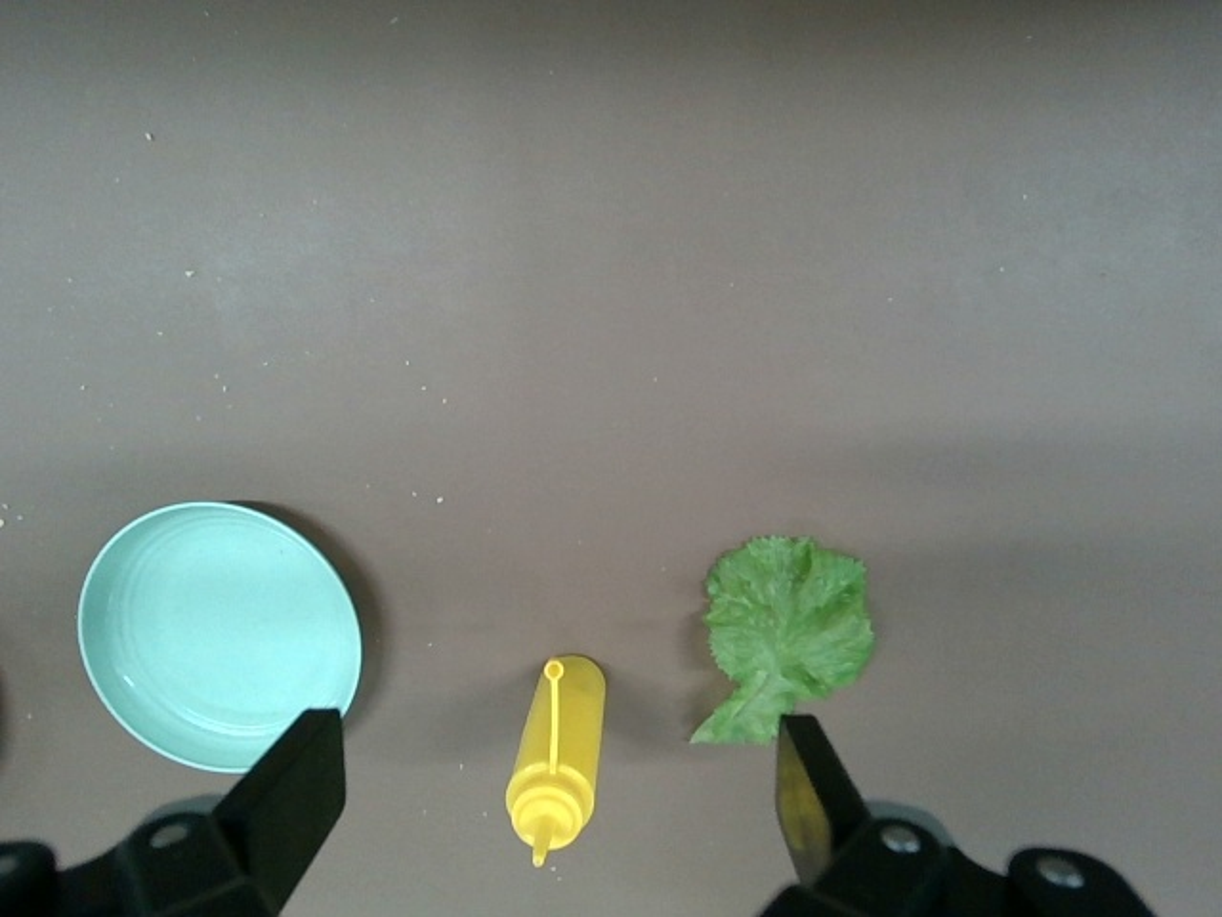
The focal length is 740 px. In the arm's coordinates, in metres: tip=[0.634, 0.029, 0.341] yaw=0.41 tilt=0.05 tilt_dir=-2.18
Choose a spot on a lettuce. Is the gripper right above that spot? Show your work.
Lettuce: at (791, 635)
Where the gripper would land: (616, 478)
Error right in the picture ~ 0.119 m
Error up in the picture ~ -0.107 m
Picture right, in the arm's axes = (cos(yaw), sin(yaw)) = (cos(0.41), sin(0.41)) = (0.917, 0.399)
Picture up, in the arm's axes = (-sin(yaw), cos(yaw)) = (-0.399, 0.917)
Move = error right * picture right + error up * picture up = 0.119 * (0.917, 0.399) + (-0.107) * (-0.399, 0.917) = (0.152, -0.051) m
Target = tip + move = (0.634, 0.029) + (0.152, -0.051) = (0.786, -0.022) m
Length of the move = sqrt(0.152**2 + (-0.051)**2) = 0.160 m
Lined up (within 0.02 m)? 0.160 >= 0.02, so no
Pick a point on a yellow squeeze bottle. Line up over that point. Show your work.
Yellow squeeze bottle: at (548, 793)
Where the gripper would land: (616, 478)
Error right in the picture ~ -0.031 m
Error up in the picture ~ -0.141 m
Picture right, in the arm's axes = (cos(yaw), sin(yaw)) = (cos(0.41), sin(0.41)) = (0.917, 0.399)
Picture up, in the arm's axes = (-sin(yaw), cos(yaw)) = (-0.399, 0.917)
Move = error right * picture right + error up * picture up = -0.031 * (0.917, 0.399) + (-0.141) * (-0.399, 0.917) = (0.028, -0.142) m
Target = tip + move = (0.634, 0.029) + (0.028, -0.142) = (0.662, -0.113) m
Length of the move = sqrt(0.028**2 + (-0.142)**2) = 0.145 m
Lined up before the move (within 0.02 m)? 0.145 >= 0.02, so no
